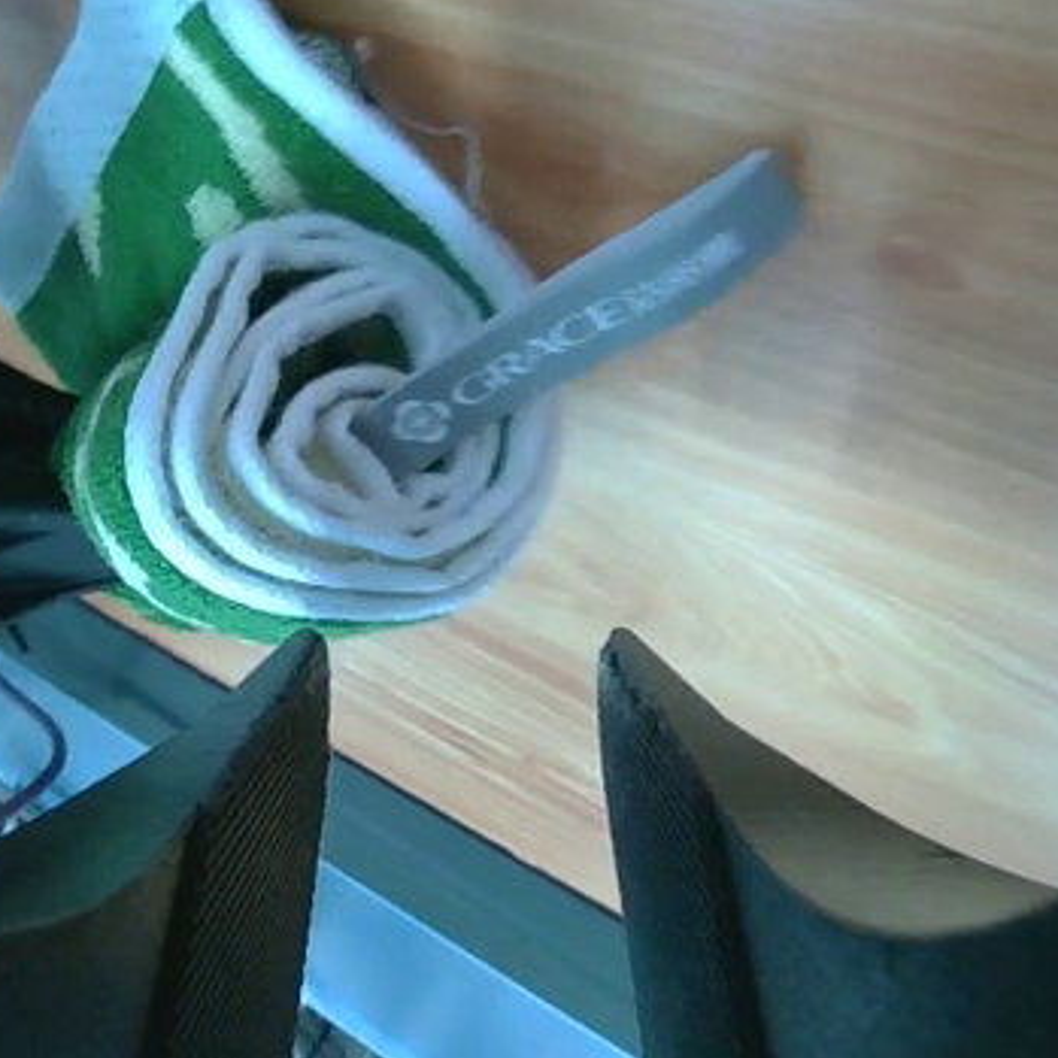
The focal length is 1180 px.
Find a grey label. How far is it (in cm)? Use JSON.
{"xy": [686, 256], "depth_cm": 12.6}
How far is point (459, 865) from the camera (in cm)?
40.1
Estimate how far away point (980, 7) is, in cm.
10.7
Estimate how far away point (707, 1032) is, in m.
0.083
